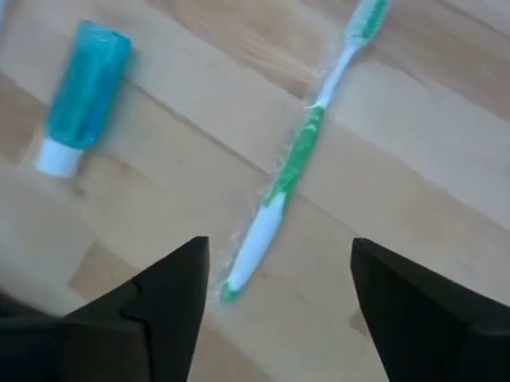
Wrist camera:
How big is the gap between the gripper tips and the green toothbrush near (303, 159)? Roughly is fine.
89 mm.

